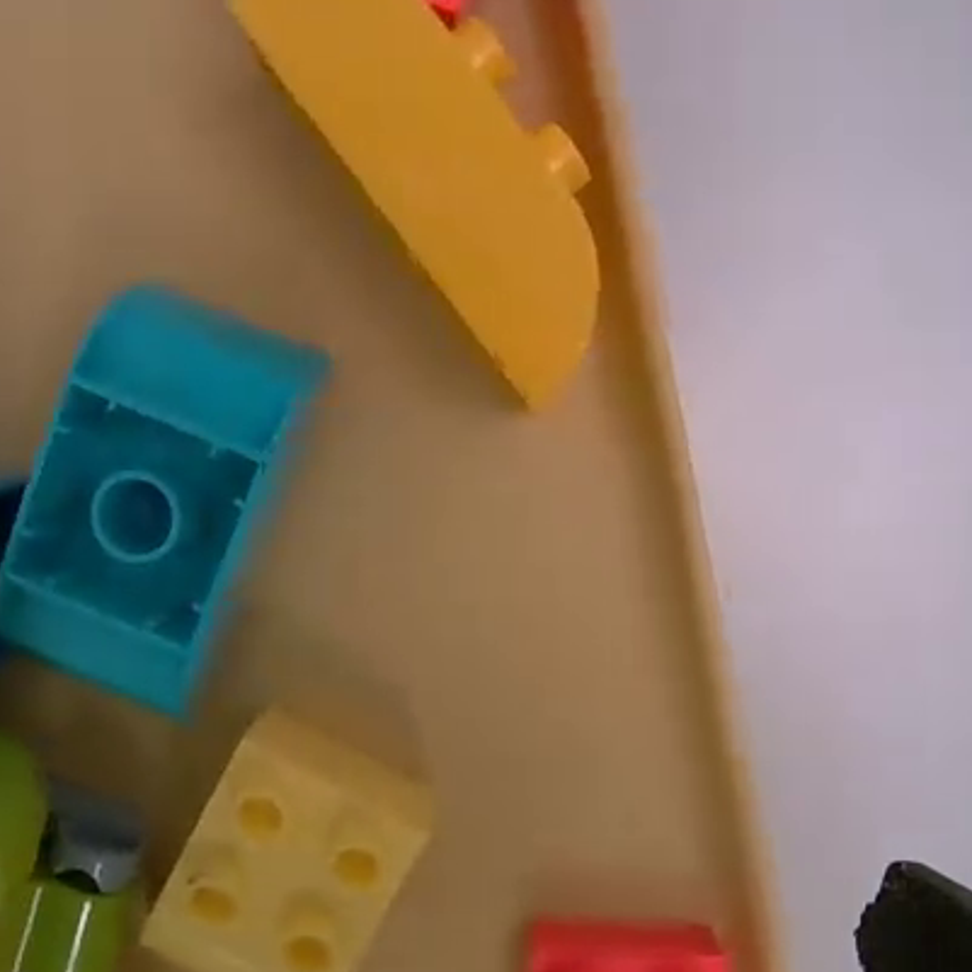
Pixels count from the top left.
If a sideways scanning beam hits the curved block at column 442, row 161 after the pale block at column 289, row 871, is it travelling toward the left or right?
right

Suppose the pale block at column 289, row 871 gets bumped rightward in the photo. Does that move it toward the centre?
yes

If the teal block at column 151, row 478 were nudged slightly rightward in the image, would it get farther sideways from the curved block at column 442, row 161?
no

